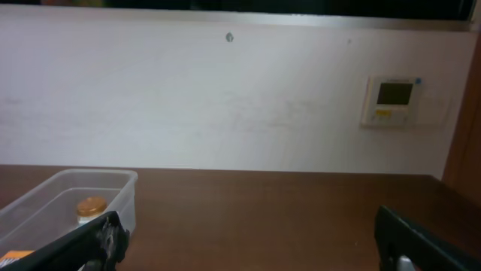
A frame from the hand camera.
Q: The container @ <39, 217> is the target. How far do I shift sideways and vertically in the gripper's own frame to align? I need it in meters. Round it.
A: left 0.29 and down 0.19
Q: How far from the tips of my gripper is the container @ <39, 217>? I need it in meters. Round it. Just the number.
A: 0.40
